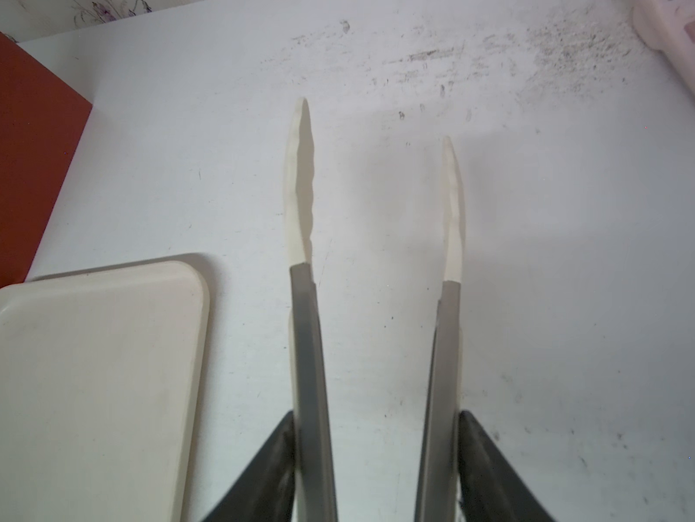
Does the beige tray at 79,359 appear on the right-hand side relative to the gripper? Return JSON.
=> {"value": false}
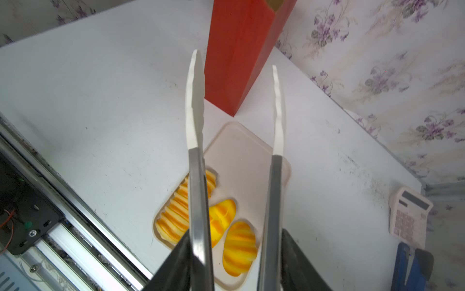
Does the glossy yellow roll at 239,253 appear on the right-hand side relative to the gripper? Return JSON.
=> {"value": true}
